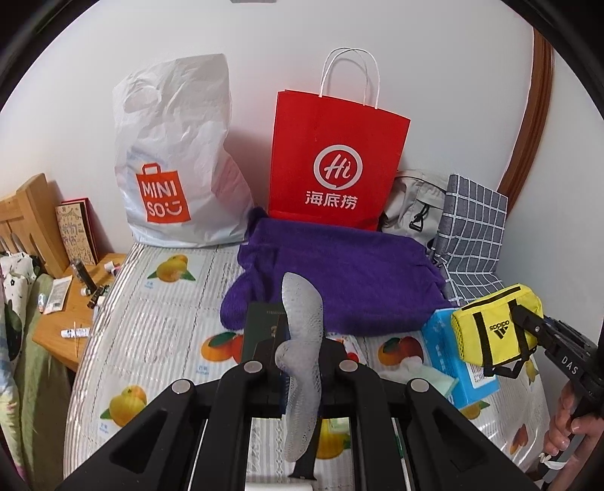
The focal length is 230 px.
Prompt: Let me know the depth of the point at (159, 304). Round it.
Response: 31 cm.

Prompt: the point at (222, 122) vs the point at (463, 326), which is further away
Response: the point at (222, 122)

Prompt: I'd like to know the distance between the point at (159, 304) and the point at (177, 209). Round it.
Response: It's about 15 cm.

